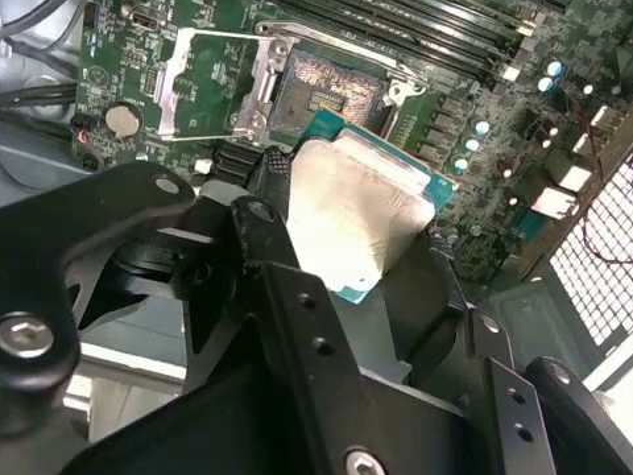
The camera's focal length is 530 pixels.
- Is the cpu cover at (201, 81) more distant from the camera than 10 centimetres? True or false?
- True.
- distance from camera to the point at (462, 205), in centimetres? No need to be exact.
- About 35 centimetres.
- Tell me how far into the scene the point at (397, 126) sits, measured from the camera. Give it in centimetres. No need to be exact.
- About 32 centimetres.
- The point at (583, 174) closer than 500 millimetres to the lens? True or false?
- True.
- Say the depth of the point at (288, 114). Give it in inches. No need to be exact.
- About 12 inches.
